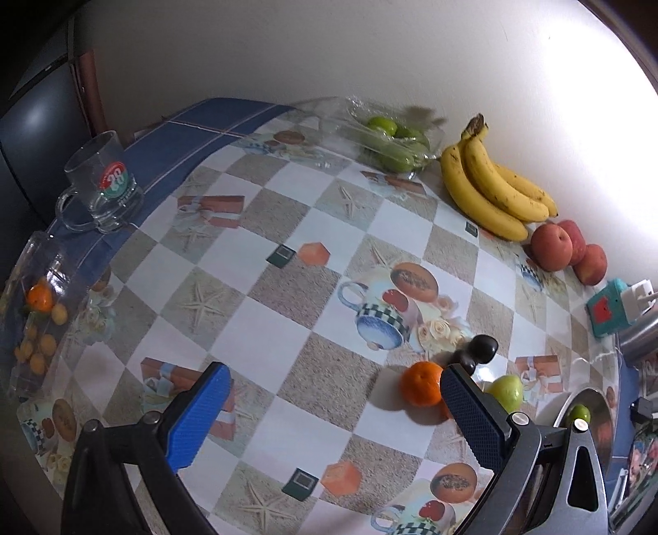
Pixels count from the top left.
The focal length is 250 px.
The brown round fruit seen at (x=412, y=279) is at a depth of 0.242 m.
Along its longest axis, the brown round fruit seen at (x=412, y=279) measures 0.053 m.
